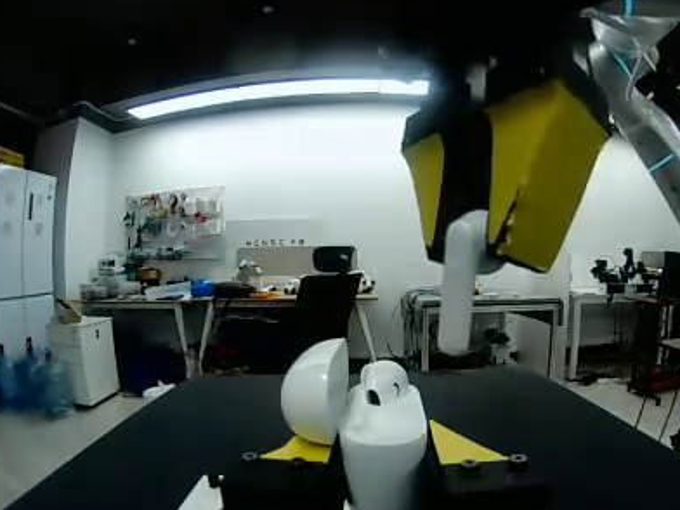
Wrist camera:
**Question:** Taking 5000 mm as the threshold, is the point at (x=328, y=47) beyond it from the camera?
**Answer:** No.

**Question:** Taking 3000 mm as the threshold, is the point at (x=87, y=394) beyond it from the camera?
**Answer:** No.

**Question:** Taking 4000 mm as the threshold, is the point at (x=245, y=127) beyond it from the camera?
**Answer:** No.

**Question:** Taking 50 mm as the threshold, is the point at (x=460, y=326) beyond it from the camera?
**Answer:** Yes.

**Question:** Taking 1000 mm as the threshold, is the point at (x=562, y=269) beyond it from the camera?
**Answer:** Yes.

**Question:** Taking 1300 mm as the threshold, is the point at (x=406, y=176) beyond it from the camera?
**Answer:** Yes.

